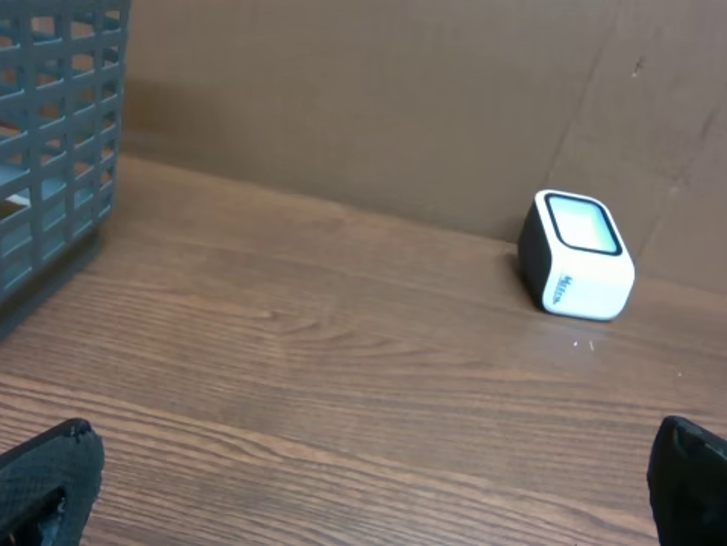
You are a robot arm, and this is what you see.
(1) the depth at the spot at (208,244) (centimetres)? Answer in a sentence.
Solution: It's about 47.2 cm away.
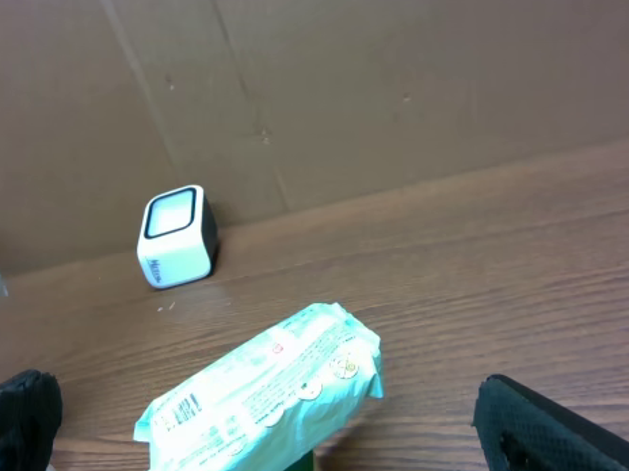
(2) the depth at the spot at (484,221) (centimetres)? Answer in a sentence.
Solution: It's about 47.9 cm away.
